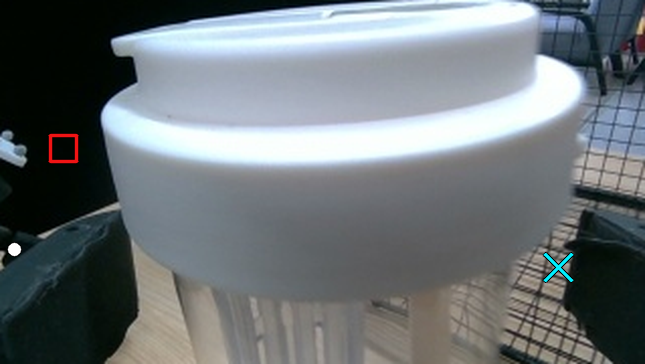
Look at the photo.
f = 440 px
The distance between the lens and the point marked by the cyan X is 12 inches.
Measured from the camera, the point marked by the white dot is 11 inches away.
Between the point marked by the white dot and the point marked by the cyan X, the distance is 14 inches.
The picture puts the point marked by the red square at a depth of 37 inches.
